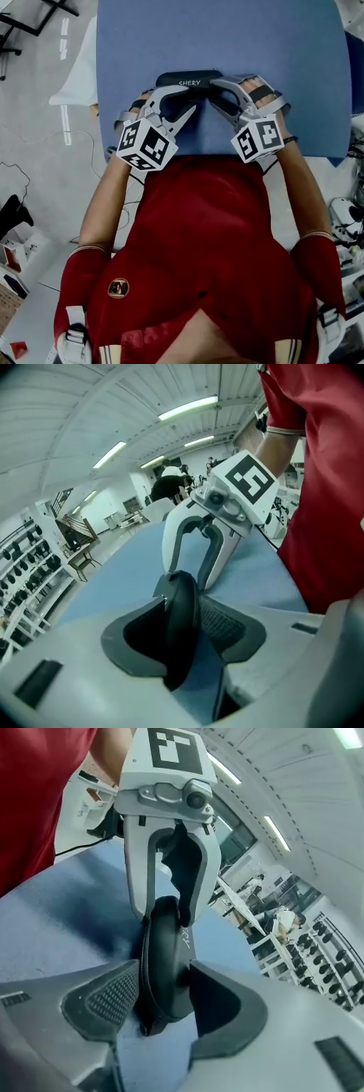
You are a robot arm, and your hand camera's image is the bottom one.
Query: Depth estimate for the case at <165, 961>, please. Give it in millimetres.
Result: Somewhere near 98 mm.
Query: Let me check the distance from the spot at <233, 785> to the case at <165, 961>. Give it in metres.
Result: Straight line: 4.795 m.
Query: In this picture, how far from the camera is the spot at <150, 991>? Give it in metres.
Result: 0.094 m from the camera.
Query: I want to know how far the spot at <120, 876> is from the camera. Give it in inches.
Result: Approximately 9.1 in.
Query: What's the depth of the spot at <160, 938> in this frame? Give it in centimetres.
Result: 10.7 cm.
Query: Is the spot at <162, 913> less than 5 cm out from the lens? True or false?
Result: false
